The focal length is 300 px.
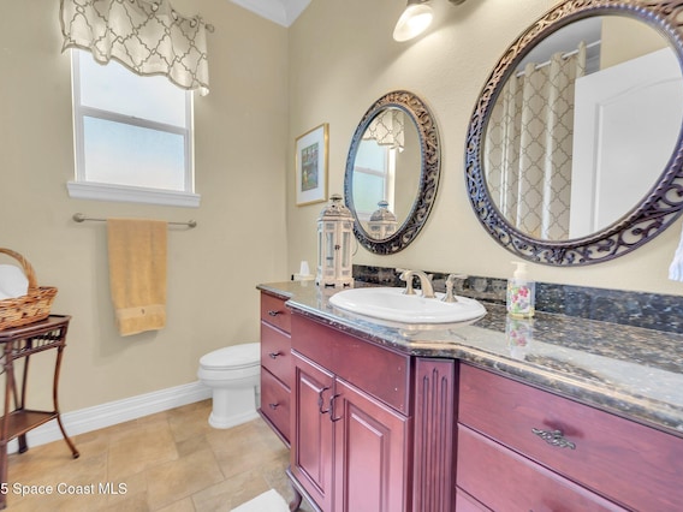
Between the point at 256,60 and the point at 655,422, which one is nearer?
the point at 655,422

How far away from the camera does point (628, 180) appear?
805 millimetres

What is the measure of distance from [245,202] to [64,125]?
1.06 m

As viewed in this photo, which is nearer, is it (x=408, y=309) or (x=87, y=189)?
(x=408, y=309)

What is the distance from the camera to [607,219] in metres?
0.84

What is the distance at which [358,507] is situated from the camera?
888mm

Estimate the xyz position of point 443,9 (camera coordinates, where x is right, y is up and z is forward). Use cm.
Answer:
(44, 106, 128)

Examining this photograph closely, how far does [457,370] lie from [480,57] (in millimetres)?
1171

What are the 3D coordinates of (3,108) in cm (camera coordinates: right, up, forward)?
(-170, 74, 155)

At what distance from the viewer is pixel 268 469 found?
4.92ft

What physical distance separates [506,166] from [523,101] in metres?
0.22

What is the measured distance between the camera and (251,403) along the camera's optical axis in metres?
1.95

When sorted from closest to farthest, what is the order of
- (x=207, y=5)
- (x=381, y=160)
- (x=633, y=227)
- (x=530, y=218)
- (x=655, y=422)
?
(x=655, y=422), (x=633, y=227), (x=530, y=218), (x=381, y=160), (x=207, y=5)

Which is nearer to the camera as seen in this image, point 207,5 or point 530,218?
point 530,218

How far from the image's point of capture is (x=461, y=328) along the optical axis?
2.57 feet

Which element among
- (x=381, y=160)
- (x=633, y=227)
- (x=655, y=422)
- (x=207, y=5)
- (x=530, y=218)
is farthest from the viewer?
(x=207, y=5)

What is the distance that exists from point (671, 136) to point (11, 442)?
2.99 m

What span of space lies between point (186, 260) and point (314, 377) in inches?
58.0

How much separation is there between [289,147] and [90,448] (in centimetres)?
229

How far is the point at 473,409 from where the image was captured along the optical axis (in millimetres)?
644

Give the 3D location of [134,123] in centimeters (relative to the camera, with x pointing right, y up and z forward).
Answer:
(-131, 84, 193)

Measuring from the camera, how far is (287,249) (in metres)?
2.50

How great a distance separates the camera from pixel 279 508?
1256 mm
